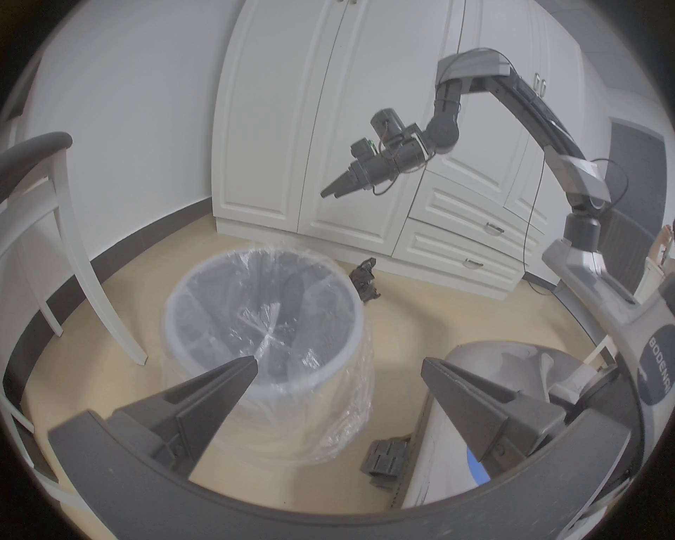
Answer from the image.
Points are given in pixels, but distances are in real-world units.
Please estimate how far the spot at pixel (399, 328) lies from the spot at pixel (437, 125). About 53.1 centimetres.
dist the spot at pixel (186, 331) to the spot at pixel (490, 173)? About 92.6 centimetres.
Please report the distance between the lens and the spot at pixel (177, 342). About 12.1 centimetres.
